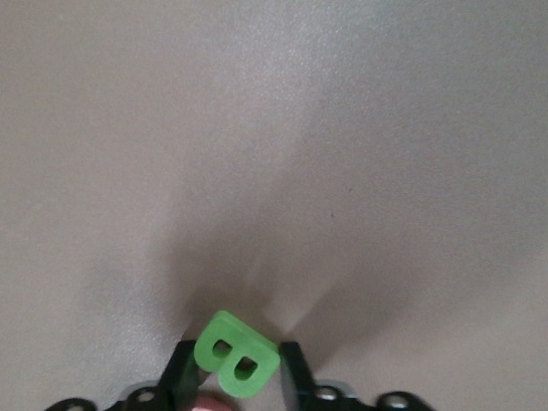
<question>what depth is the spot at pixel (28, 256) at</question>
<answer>15.3 cm</answer>
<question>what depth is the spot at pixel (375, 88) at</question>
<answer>14.4 cm</answer>
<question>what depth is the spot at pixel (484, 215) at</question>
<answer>14.7 cm</answer>
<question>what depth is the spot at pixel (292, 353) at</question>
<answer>14.2 cm</answer>
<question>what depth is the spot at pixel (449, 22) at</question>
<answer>14.1 cm</answer>
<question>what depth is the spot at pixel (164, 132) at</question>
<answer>14.7 cm</answer>
